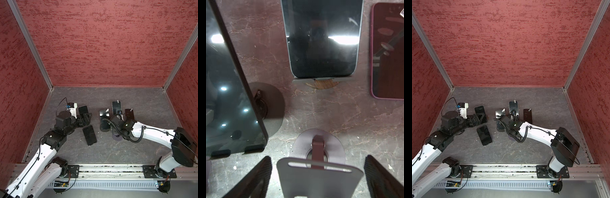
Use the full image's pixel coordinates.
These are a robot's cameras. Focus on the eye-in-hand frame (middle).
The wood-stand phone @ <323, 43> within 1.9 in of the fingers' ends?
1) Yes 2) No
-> 2
